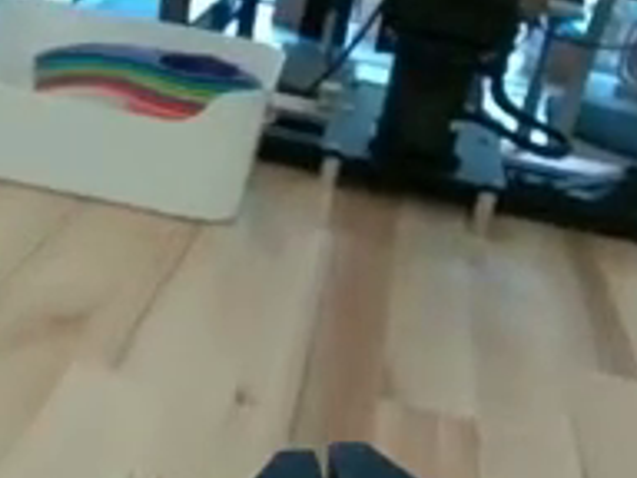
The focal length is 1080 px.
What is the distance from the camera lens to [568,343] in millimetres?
590

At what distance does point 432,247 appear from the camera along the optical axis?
0.685 meters

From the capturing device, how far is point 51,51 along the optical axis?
0.665 metres

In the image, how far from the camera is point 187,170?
0.624m

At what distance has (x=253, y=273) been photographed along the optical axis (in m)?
0.587

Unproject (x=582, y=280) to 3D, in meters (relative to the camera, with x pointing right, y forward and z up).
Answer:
(0.162, 0.689, -0.027)

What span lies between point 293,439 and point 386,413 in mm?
54

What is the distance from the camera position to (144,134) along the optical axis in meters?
0.615

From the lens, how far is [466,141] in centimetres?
80.8

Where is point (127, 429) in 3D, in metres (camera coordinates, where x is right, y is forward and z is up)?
(-0.076, 0.417, -0.076)

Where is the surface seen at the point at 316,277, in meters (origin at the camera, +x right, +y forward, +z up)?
(-0.003, 0.606, -0.022)

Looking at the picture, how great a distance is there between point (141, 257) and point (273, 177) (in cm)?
18.7

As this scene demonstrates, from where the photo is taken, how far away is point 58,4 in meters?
0.702

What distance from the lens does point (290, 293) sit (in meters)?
0.574
